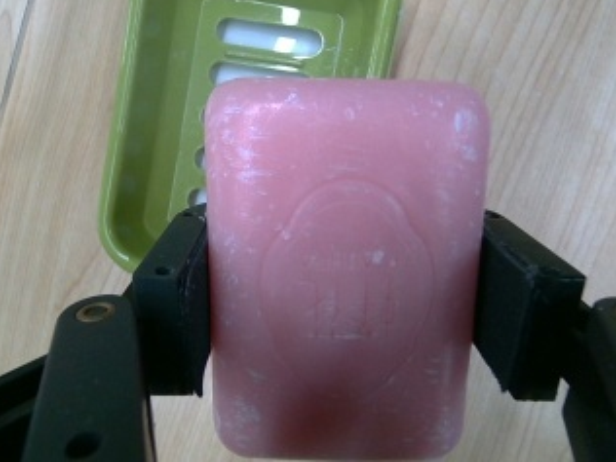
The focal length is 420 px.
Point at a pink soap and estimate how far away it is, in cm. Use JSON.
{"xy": [347, 158], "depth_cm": 6.6}
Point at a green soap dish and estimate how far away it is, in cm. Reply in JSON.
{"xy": [205, 38], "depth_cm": 16.8}
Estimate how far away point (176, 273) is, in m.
0.06
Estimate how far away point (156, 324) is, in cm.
6.6
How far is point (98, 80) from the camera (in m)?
0.19
